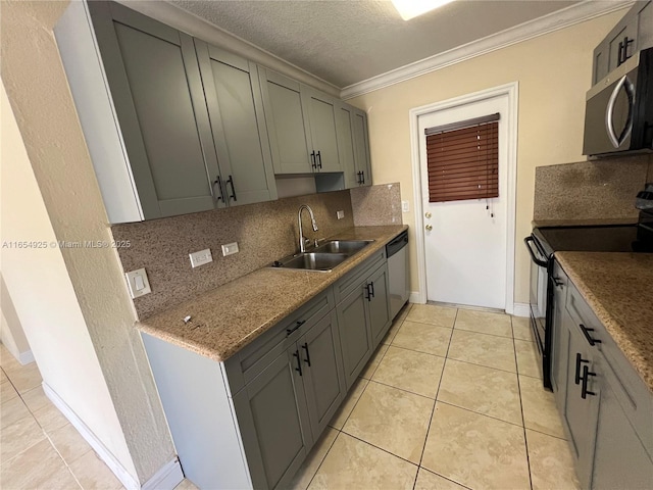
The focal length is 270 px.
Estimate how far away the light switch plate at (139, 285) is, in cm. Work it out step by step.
Opposite edges: (133, 270), (141, 296)
Real size ≈ 13.2 cm
Size in pixels = √((141 − 133)² + (296 − 270)²) = 27 px
Depth = focal length × real size / size in pixels = 270 × 13.2 / 27 = 132.0 cm
